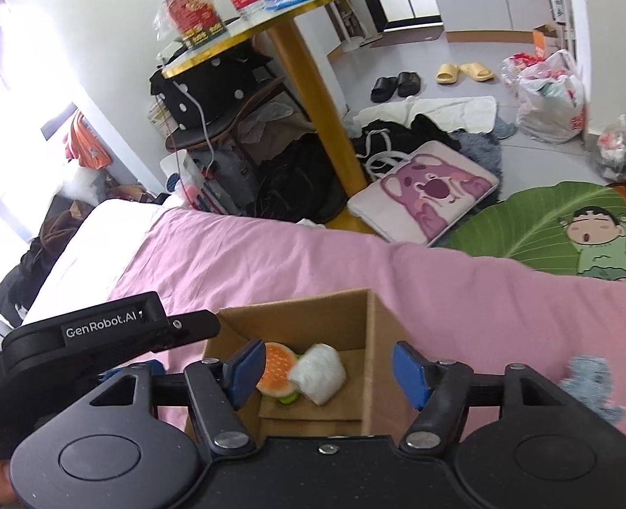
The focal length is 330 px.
Question: the depth at the small blue-grey soft toy at 590,386, in cm? Digits only.
Answer: 14.9

Question: what is distance of the burger plush at 277,368 to the camera
Answer in cm. Digits only.
Answer: 28.1

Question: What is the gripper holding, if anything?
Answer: Nothing

Question: Does the camera see the open cardboard box at 319,318 from a shorter distance than the pink bear bag at 432,193?
Answer: yes

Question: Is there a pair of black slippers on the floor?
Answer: Yes, there is a pair of black slippers on the floor.

Question: Can you tell if the yellow table leg at 319,110 is more than 40 centimeters away from the camera?
Answer: yes

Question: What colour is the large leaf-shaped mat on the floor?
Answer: Green

